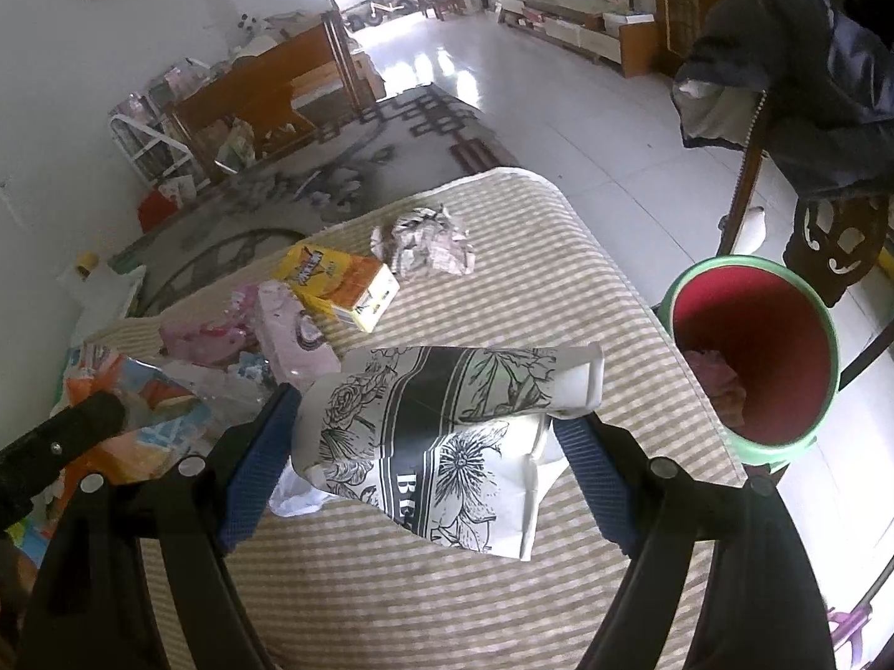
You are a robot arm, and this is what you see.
Is the beige-and-white striped cloth nearer the camera than the box near (x=355, y=288), or is it the reverse? Tell me briefly.
Answer: the beige-and-white striped cloth
How wide is the box near (x=355, y=288) from the gripper's point of view (cm)? Tell me briefly.
Answer: 6.2 cm or so.
I'd like to know the distance between the beige-and-white striped cloth near (x=344, y=595) and the box near (x=355, y=288). In cm, please. Answer in a sentence.
Answer: That's roughly 25.0 cm.
